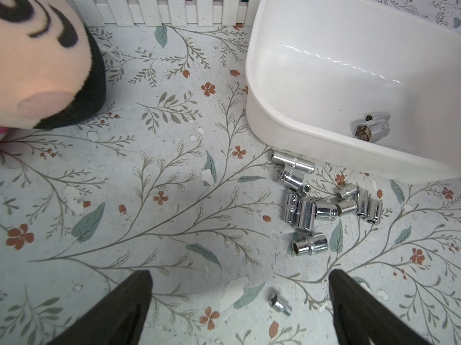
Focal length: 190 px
Is the plush doll positioned less than 9 inches from the arm's fingertips? -> yes
